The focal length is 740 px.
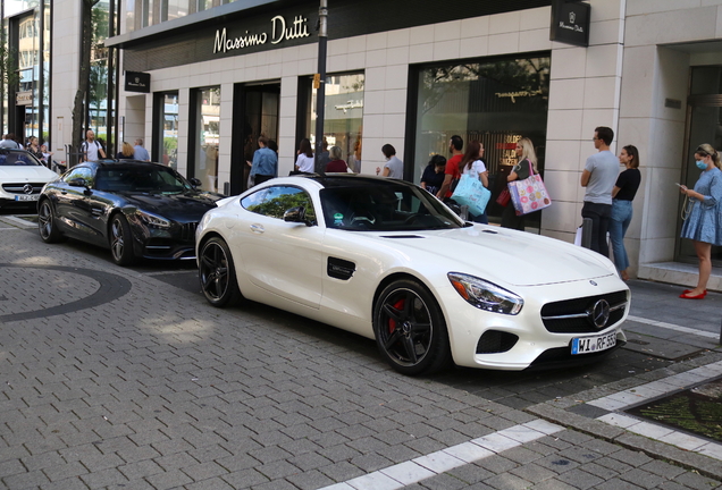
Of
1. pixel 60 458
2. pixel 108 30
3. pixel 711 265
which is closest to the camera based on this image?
pixel 60 458

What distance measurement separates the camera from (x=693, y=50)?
10516 millimetres

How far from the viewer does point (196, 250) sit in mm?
8203

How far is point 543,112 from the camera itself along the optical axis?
11867mm

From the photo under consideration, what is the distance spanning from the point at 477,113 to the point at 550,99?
1.87 metres

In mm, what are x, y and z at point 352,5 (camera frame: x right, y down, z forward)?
(-179, -5037, 15500)

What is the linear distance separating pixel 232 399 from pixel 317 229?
2034mm

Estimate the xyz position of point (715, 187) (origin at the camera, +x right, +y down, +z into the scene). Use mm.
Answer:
(4254, -687, 8859)

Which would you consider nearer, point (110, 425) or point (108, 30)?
point (110, 425)

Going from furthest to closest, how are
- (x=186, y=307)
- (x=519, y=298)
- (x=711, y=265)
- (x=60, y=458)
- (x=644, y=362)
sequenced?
(x=711, y=265)
(x=186, y=307)
(x=644, y=362)
(x=519, y=298)
(x=60, y=458)

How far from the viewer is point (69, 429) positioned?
14.2ft

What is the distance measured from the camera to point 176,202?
34.9ft

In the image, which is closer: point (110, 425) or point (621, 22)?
point (110, 425)

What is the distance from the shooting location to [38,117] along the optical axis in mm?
34438

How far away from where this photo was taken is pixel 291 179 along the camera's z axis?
7.38 metres

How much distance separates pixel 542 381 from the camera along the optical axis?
18.2 feet

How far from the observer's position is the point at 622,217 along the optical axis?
9.80 m

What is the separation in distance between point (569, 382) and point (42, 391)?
12.3 feet

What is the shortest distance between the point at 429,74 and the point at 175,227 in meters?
6.32

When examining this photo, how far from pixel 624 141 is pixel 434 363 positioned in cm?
661

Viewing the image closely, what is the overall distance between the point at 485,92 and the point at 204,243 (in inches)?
266

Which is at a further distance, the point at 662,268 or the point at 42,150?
the point at 42,150

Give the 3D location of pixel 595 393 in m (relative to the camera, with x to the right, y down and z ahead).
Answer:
(1.68, 1.06, 5.29)
